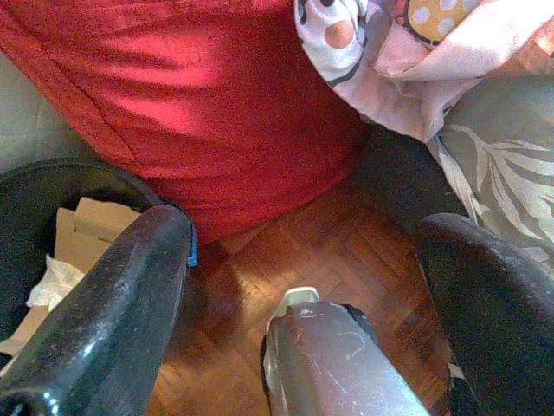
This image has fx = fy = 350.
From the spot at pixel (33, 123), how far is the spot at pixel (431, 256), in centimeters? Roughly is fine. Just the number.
48
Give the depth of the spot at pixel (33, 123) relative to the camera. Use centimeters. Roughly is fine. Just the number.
42
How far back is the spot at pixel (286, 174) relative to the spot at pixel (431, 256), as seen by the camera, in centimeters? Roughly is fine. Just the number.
46
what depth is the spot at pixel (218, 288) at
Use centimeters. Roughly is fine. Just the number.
64
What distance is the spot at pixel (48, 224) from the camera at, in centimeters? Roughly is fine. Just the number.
49
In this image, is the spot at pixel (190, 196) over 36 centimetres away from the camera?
Yes.
